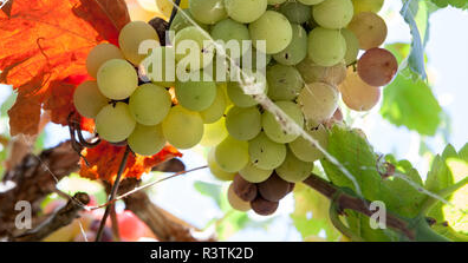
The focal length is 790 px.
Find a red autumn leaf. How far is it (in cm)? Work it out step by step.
Location: (112, 159)
Edges: (80, 165), (181, 155)
Size in the image = √((181 - 80)² + (165 - 155)²) = 101 px
True size ≈ 4.3 cm
Depth = focal length × true size / size in the image = 790 × 4.3 / 101 = 33.6 cm
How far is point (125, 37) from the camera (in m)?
0.300
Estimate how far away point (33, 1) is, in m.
0.308
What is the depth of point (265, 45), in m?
0.293
